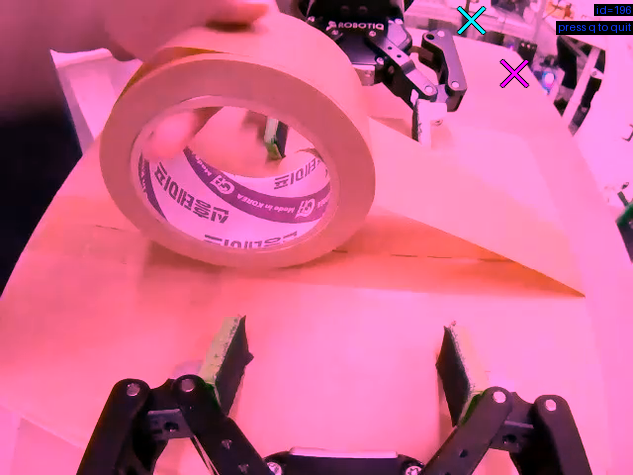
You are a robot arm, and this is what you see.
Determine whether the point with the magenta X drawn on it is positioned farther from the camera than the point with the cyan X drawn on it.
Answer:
No.
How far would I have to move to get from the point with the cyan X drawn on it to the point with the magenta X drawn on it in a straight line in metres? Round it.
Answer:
0.86 m.
